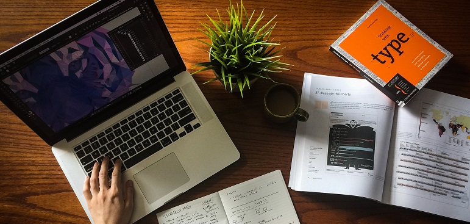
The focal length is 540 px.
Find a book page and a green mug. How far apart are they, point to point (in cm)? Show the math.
Book page: pixel (342, 138), depth: about 119.7 cm
Green mug: pixel (283, 104), depth: about 117.2 cm
Difference in the image plane: about 15.3 cm
Depth difference = 119.7 - 117.2 = 2.5 cm
Distance = sqrt(difference in the image plane^2 + depth difference^2) = sqrt(15.3^2 + 2.5^2) = 15.5 cm
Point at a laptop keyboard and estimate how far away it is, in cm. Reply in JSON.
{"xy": [139, 133], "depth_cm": 117.7}
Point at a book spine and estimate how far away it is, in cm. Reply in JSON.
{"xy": [367, 77], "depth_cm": 121.3}
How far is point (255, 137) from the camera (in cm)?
120.9
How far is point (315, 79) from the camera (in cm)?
122.8
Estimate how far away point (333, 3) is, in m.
1.271
